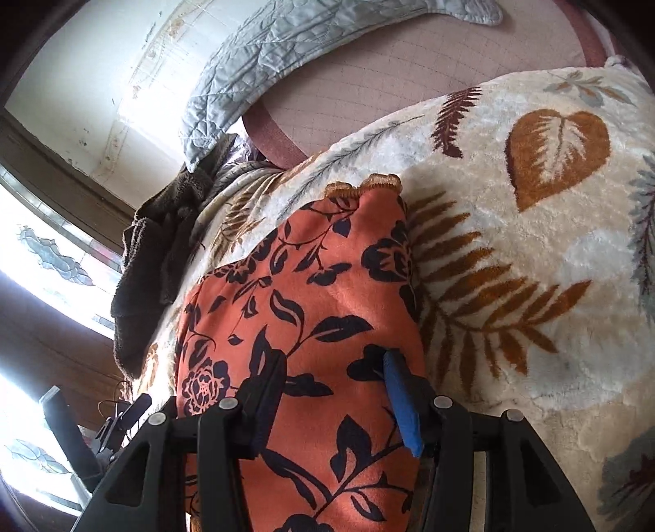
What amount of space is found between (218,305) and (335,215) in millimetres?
126

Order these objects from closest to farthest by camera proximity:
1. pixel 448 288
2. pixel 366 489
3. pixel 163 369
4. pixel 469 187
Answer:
pixel 366 489 → pixel 448 288 → pixel 469 187 → pixel 163 369

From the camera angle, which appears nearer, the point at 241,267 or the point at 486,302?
the point at 486,302

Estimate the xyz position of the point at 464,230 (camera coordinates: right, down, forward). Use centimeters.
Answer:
(9.6, -4.2, 16.1)

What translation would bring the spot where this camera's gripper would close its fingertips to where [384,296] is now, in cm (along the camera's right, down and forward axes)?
(2.7, -3.2, 0.3)

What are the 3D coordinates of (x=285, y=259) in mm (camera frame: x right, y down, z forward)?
(-35, -22, 187)

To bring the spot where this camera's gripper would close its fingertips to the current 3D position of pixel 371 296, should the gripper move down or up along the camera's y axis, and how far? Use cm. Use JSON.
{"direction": "up", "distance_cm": 3.2}

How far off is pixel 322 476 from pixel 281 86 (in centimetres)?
50.4

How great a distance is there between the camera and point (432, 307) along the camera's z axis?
156 millimetres

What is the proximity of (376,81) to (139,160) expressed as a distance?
3.429 feet

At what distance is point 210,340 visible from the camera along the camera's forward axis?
0.651 feet

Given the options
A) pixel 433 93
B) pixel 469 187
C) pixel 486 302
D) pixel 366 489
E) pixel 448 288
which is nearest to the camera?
pixel 366 489

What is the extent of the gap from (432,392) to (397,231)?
106mm

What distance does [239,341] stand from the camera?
0.172 meters

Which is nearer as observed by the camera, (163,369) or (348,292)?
(348,292)

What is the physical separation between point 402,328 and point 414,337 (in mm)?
10

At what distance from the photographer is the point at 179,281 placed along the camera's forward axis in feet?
1.626

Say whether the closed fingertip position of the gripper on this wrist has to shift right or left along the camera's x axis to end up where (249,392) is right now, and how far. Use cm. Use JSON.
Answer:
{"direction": "left", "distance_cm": 3.3}

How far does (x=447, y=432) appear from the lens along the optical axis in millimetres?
62

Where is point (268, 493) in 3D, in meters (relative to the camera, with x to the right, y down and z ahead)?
(-0.036, 0.117, 0.105)

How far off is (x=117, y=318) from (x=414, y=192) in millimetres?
634

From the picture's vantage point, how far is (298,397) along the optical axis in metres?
0.122

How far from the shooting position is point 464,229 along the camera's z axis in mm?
162

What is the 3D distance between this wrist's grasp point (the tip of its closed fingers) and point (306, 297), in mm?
43

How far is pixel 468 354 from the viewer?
4.98 inches

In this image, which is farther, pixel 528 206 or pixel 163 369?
pixel 163 369

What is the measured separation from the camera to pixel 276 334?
5.96 inches
